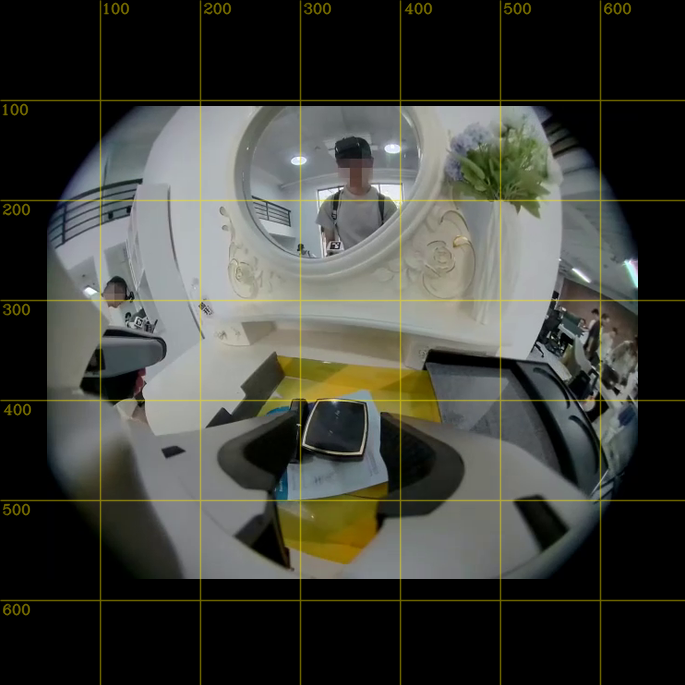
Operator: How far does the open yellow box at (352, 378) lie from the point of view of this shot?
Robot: 7.6 in
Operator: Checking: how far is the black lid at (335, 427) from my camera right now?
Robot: 5.1 in
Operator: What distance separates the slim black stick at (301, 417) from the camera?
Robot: 5.8 in
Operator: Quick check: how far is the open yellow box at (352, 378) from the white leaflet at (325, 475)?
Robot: 4.8 in
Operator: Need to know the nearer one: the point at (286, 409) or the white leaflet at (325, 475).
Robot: the white leaflet at (325, 475)
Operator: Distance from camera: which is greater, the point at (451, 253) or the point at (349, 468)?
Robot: the point at (451, 253)
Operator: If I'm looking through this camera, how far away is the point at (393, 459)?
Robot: 2.5 in
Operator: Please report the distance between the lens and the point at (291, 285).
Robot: 13.2 in
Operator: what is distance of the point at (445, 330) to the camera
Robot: 6.8 in
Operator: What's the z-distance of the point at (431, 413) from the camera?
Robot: 6.0 in
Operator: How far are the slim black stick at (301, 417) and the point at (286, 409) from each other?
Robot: 1.5 in
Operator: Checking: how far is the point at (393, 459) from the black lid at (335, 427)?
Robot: 3.0 in
